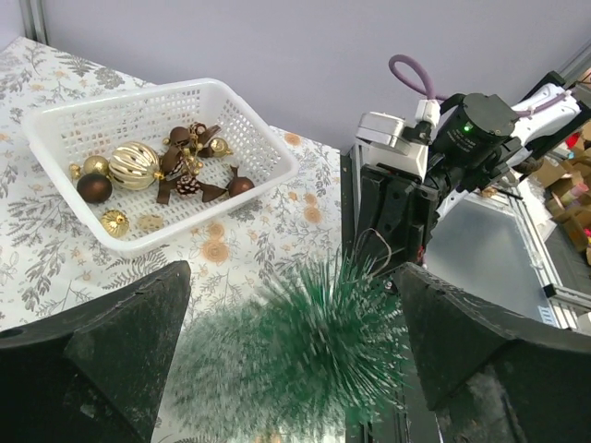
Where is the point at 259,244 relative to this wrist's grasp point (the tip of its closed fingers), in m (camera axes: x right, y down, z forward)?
(-0.065, 0.015, 0.489)

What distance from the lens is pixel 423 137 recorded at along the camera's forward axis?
301 mm

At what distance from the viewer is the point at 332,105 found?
83.7 cm

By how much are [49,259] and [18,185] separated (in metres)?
0.137

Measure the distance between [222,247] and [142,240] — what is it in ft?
0.569

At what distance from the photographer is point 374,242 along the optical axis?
35.5 cm

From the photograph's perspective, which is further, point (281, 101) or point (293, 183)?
point (281, 101)

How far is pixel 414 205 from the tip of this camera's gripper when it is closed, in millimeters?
231

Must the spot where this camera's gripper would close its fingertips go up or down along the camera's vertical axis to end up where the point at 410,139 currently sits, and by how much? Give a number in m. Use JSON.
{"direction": "up", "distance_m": 0.092}

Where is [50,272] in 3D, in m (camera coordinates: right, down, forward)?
(-0.334, 0.065, 0.482)

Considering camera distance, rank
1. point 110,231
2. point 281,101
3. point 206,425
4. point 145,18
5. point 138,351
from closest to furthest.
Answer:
point 138,351 < point 206,425 < point 110,231 < point 145,18 < point 281,101

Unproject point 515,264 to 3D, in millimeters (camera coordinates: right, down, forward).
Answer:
(546, 99, 891)

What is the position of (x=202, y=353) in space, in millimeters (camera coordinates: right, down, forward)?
(-129, 176, 492)

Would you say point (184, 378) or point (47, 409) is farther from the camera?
point (184, 378)

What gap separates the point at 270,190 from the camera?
721mm

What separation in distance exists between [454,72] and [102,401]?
859mm

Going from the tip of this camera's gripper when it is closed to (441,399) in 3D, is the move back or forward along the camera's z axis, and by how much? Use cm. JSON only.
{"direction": "back", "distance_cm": 4.4}

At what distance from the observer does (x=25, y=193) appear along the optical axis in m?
0.531

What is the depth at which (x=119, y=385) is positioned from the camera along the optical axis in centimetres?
9.1

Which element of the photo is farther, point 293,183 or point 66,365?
point 293,183

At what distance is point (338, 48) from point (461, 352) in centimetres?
75.4

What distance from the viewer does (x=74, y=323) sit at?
0.268 ft

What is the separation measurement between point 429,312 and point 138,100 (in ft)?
2.013

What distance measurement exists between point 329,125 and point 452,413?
835 mm

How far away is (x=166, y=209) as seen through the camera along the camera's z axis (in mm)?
599

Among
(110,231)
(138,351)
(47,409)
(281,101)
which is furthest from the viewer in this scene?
(281,101)

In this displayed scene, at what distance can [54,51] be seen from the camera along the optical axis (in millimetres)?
717
